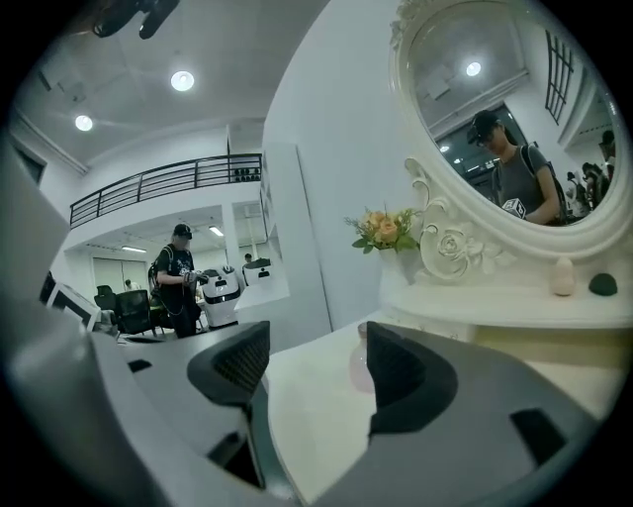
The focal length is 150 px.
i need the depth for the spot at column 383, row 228 33.5 centimetres from the camera.
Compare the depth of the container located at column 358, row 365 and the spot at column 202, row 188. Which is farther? The spot at column 202, row 188 is further away.
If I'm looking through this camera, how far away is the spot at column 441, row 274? About 27.9 centimetres from the camera.
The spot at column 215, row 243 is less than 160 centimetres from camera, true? No.
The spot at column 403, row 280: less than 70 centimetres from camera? Yes.
